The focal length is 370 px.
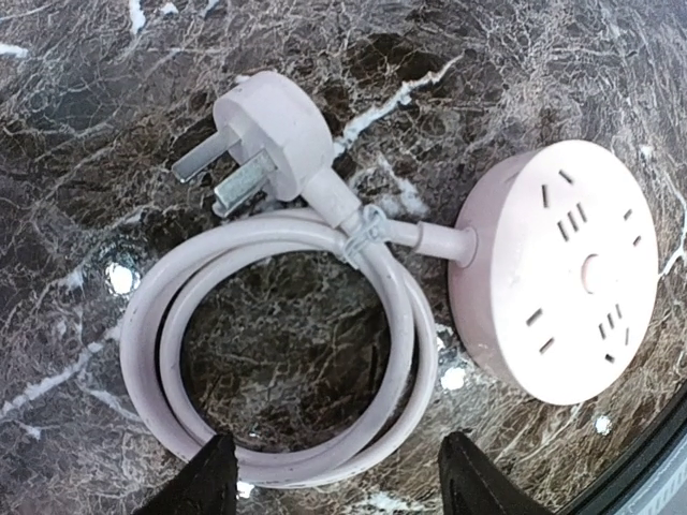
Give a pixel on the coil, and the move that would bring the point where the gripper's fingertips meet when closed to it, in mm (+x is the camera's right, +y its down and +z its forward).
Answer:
(323, 460), offset (-6, 16, 22)

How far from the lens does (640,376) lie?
158 millimetres

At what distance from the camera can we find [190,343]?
0.12 metres

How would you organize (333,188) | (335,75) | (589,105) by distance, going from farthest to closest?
(589,105) > (335,75) > (333,188)

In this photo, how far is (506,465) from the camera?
0.14 meters

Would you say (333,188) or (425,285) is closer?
(333,188)

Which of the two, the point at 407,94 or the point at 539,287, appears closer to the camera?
the point at 539,287

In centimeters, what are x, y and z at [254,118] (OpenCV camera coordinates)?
(-1.9, -3.4, 8.4)

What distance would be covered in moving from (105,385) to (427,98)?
16.3 centimetres

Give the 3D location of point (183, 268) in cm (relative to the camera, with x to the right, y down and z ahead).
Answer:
(-4.4, 0.3, 10.1)

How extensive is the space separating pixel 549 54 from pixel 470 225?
11.1 cm

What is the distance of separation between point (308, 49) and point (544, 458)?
0.701 ft

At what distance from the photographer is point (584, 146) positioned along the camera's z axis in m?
0.11

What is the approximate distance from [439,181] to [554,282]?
0.182 feet

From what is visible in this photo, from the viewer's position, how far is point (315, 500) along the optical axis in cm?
12.6

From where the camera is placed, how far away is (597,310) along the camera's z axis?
11.3 centimetres

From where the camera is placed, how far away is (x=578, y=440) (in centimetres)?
15.0

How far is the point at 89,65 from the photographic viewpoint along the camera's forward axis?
107mm
